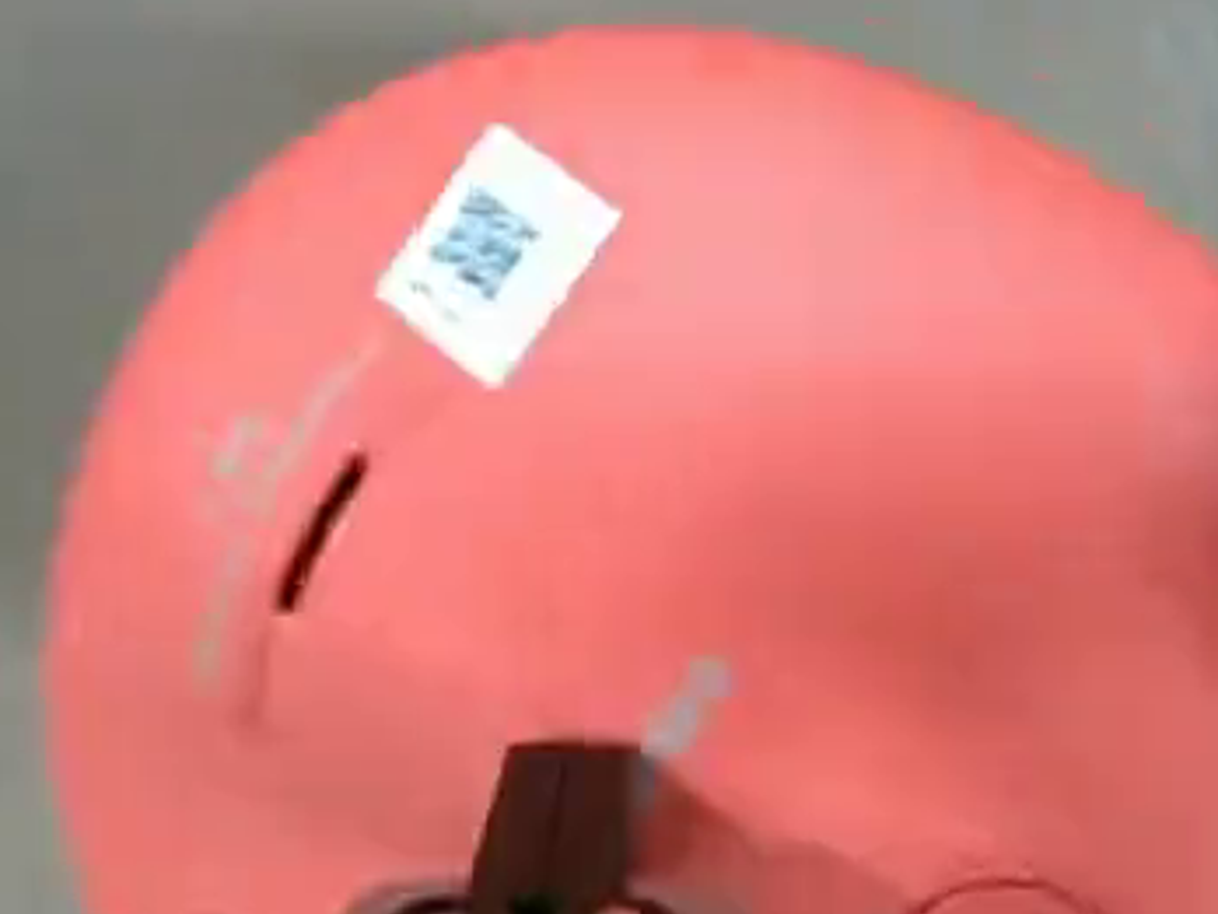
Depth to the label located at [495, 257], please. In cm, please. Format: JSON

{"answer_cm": 16.0}

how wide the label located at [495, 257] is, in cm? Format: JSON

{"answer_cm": 1.9}

